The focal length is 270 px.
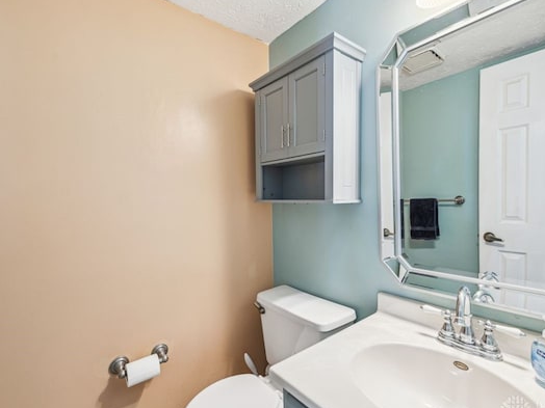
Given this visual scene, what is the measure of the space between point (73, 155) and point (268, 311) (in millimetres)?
1073

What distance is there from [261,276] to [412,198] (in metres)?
0.96

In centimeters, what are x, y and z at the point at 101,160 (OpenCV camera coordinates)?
(-69, -18, 112)

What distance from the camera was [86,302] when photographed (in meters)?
1.11

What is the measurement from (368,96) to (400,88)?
0.14 metres

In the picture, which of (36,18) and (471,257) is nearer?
(471,257)

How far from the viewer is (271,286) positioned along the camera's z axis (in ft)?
5.39

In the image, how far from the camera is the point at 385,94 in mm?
1028

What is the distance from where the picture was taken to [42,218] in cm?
102

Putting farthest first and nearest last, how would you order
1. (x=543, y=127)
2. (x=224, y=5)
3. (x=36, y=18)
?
(x=224, y=5)
(x=36, y=18)
(x=543, y=127)

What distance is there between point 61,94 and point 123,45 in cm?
33

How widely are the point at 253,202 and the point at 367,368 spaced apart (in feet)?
3.28

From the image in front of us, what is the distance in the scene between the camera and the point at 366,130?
1118 mm

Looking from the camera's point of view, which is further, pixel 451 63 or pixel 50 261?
pixel 50 261

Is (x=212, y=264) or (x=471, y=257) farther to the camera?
(x=212, y=264)

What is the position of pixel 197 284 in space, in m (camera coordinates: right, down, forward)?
(-0.37, 0.40, 1.37)

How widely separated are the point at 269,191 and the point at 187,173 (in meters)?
0.44

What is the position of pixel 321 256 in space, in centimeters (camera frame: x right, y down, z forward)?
(25, 26, 133)

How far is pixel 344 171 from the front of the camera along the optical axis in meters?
1.09

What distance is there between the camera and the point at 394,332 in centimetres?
90

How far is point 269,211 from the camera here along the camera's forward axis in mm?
1633

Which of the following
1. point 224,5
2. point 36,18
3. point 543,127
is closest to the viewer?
point 543,127

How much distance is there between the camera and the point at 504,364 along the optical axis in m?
0.70
